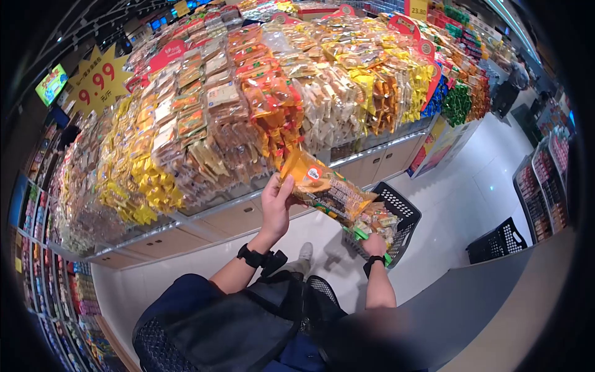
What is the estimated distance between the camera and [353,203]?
0.346m

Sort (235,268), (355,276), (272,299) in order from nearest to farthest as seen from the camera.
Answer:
(272,299), (235,268), (355,276)

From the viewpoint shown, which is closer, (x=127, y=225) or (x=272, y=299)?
(x=272, y=299)

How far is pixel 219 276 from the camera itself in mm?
361

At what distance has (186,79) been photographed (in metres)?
0.665

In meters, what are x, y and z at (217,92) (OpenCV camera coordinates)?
(-0.266, -0.331, 0.600)

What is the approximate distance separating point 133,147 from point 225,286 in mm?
700

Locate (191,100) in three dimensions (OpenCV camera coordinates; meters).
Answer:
(-0.385, -0.323, 0.618)

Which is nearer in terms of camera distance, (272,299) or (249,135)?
(272,299)

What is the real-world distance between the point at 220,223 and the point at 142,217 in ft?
1.639

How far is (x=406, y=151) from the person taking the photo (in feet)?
4.038

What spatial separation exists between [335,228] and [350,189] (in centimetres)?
124.2

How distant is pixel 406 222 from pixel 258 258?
1.141m

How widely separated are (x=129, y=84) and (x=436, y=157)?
2.479m

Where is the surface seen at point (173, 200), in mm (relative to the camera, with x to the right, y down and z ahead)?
(-556, 80, 780)

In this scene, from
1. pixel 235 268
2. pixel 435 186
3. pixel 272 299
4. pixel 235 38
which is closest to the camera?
pixel 272 299

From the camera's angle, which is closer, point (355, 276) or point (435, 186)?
point (355, 276)

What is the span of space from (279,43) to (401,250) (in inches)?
48.52

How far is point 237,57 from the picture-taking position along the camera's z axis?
0.725m

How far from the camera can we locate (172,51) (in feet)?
2.590

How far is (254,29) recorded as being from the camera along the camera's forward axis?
799 millimetres

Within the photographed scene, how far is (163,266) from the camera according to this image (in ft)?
4.309

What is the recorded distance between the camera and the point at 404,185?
1555mm
